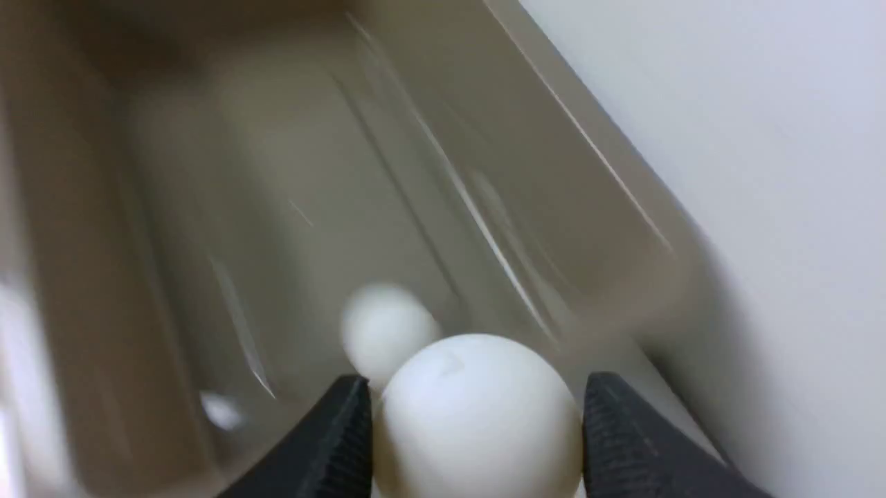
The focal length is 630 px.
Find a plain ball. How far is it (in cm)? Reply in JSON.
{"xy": [478, 420], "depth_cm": 10.1}
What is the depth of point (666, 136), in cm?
26.5
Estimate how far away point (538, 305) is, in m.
0.317
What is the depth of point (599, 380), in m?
0.112
